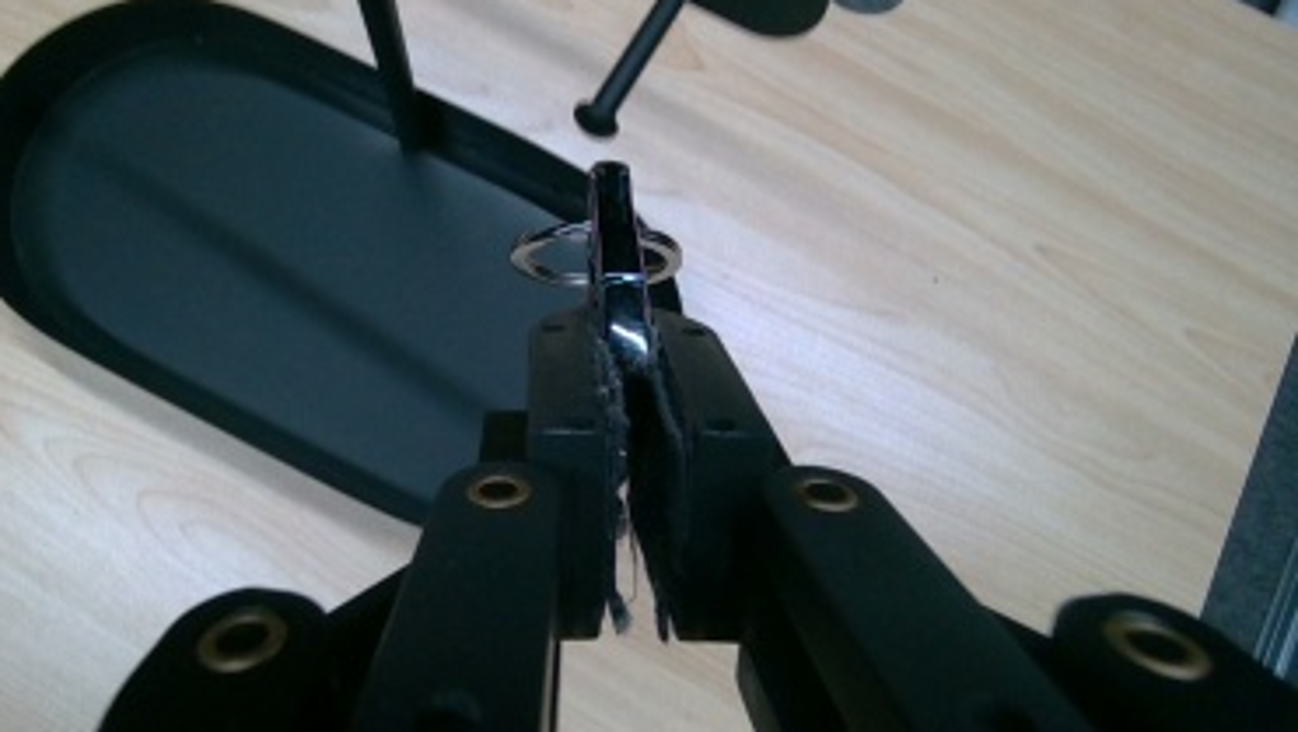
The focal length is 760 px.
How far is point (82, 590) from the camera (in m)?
0.29
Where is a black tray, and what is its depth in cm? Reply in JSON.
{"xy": [253, 253], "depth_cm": 31.9}
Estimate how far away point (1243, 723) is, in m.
0.05
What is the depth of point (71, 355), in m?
0.31
